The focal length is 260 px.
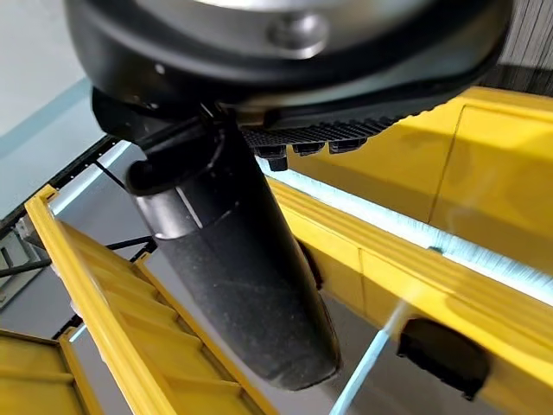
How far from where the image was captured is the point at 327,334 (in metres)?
0.085

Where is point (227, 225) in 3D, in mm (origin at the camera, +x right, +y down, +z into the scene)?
(-11, 2, 61)

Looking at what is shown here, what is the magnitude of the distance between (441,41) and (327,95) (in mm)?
22

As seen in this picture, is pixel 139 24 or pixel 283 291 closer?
pixel 139 24

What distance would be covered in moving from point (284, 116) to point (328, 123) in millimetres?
13

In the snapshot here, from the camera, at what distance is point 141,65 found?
1.94 inches

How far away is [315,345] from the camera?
0.265ft

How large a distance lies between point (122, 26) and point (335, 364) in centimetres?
10.6

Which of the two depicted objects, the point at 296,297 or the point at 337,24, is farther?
the point at 296,297

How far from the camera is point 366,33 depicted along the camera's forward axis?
0.048m

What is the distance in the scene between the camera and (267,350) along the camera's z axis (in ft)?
0.257

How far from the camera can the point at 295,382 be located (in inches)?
3.38

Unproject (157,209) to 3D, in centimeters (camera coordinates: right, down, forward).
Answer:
(-2.6, -0.2, 5.8)

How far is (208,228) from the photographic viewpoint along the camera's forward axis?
6.0cm

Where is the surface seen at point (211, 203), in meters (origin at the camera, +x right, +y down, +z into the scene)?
(-0.014, -0.003, 0.058)

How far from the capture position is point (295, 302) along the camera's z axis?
7.4cm

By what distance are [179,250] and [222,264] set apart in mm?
11

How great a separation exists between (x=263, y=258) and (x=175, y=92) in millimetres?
42

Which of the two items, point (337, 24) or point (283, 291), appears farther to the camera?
point (283, 291)

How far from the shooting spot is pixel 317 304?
0.264 ft

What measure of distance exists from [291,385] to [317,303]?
3.0 cm
